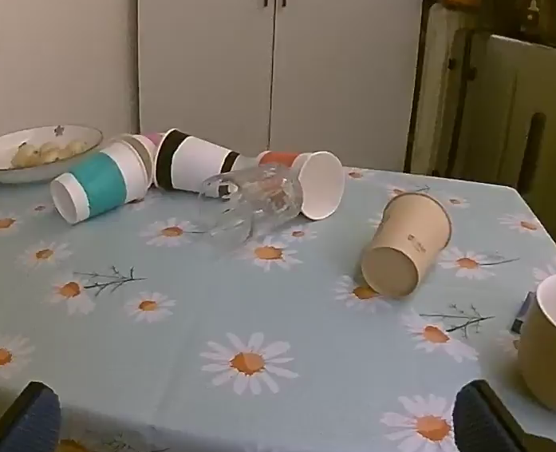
Q1. Quick one: depth of the surface at <15, 272>? Roughly is fine.
A1. ~41 centimetres

Q2. Please tell me the depth of the surface at <123, 339> as seen from the camera. Roughly is fine.
A2. ~34 centimetres

Q3. Does the surface at <242, 81> lie farther from the camera than the surface at <101, 200>?
A3. yes

